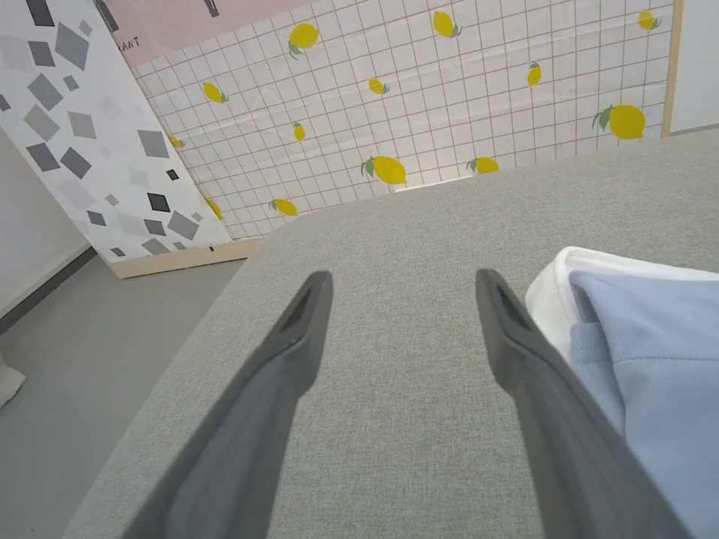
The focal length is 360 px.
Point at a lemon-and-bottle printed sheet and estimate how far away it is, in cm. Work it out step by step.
Location: (355, 99)
Opposite edges: (175, 147), (672, 23)
Size in the image = sqrt((672 - 175)**2 + (147 - 23)**2) = 512 px
Actual size ~ 123.4 cm
Depth = focal length * actual size / size in the image = 360 * 123.4 / 512 = 86.8 cm
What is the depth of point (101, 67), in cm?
89.0
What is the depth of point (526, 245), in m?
0.30
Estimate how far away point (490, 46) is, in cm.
79.0
